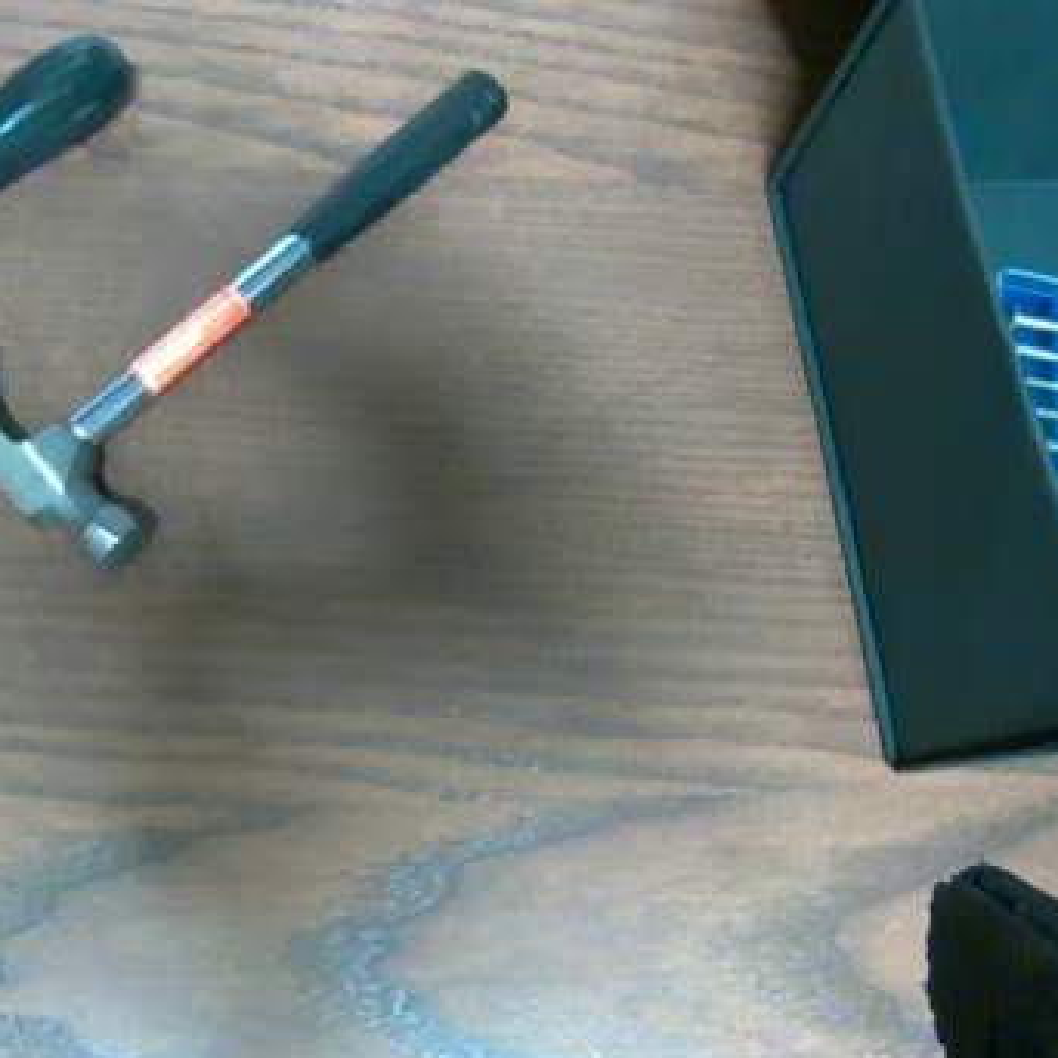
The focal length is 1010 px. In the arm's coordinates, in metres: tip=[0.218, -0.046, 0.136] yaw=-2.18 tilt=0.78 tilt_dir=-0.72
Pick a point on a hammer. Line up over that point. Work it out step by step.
Hammer: at (44, 465)
Going straight down, the gripper lands at: (365, 899)
Gap right in the image ≈ -0.082 m
Gap up in the image ≈ 0.099 m
Image right, in the arm's axes = (cos(yaw), sin(yaw)) = (cos(-2.18), sin(-2.18)) = (-0.572, -0.820)
Image up, in the arm's axes = (-sin(yaw), cos(yaw)) = (0.820, -0.572)
Move = gap right × image right + gap up × image up = -0.082 × (-0.572, -0.820) + 0.099 × (0.820, -0.572) = (0.128, 0.011) m
Goal = tip + move = (0.218, -0.046) + (0.128, 0.011) = (0.346, -0.035) m
Length of the move = √(0.128² + 0.011²) = 0.128 m
Lined up before the move (within 0.02 m)? 0.128 ≥ 0.02, so no
